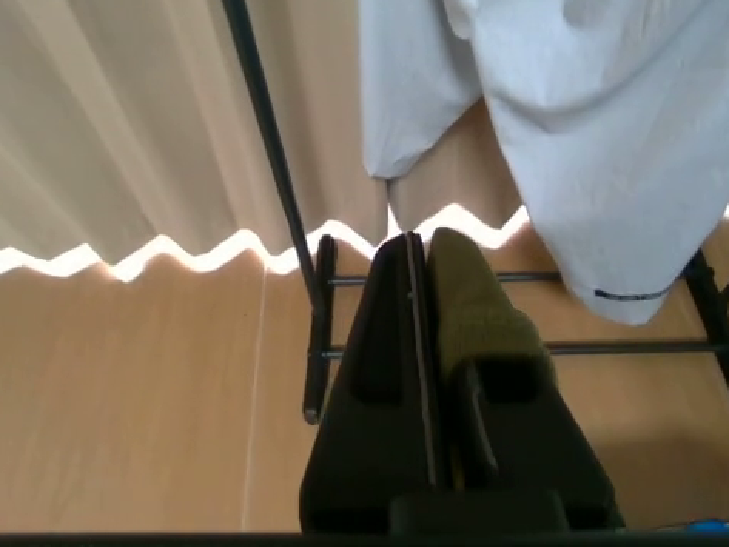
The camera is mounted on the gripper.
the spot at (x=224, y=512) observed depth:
83.3 cm
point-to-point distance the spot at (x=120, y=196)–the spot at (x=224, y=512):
58.9 cm
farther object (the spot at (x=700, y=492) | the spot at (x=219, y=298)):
the spot at (x=219, y=298)
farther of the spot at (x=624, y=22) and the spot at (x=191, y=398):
the spot at (x=191, y=398)
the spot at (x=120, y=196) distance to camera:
94.5 cm
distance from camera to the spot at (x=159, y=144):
85.2 cm
